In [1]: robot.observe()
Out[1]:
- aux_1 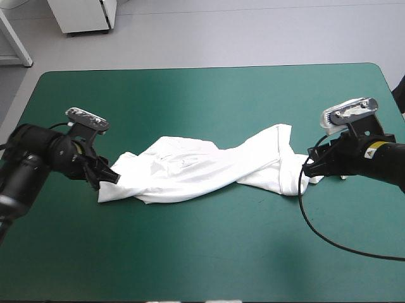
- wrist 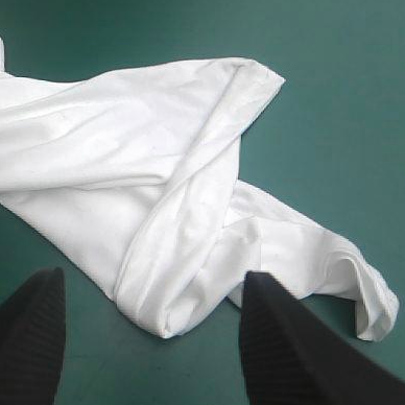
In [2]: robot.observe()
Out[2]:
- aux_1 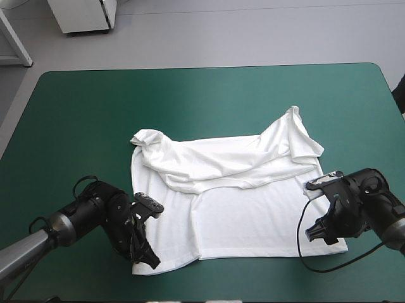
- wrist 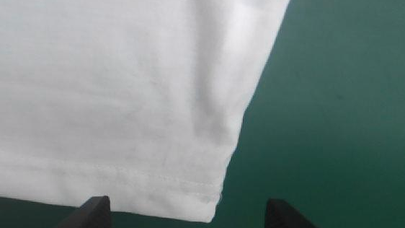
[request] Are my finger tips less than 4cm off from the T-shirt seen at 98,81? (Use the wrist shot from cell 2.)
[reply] no
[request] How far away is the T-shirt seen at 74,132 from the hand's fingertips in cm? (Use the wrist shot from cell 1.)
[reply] about 29.7cm
